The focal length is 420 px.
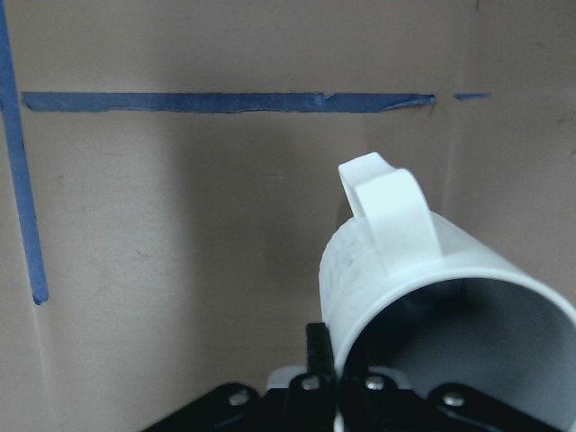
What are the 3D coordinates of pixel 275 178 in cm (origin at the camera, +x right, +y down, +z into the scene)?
(-0.8, -2.1, 22.7)

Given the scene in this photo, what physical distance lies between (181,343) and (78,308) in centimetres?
6.4

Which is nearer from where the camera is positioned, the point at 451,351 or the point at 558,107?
the point at 451,351

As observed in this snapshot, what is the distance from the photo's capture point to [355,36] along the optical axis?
20.9 cm

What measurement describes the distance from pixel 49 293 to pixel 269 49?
0.619ft

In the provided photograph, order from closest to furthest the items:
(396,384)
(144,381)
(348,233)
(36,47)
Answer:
(396,384)
(348,233)
(36,47)
(144,381)

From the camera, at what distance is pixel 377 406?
0.348 ft

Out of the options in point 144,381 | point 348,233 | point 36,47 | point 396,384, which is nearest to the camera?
point 396,384

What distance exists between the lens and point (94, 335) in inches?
9.98

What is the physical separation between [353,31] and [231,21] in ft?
0.20

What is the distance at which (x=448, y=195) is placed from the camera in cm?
22.9

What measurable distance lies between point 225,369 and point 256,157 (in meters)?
0.13

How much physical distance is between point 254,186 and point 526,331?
144 millimetres

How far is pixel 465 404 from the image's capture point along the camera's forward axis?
10.3cm

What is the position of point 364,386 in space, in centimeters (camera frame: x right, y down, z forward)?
(2.0, 4.6, 11.4)

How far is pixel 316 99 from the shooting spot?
0.711 ft

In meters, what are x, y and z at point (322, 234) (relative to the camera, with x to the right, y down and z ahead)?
(0.018, 0.010, 0.235)

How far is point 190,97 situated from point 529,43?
0.17 meters

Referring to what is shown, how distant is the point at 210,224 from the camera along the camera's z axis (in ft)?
0.77

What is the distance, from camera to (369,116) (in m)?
0.22

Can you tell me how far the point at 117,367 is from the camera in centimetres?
25.9

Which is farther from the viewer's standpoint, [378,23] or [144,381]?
[144,381]

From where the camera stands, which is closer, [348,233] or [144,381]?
[348,233]
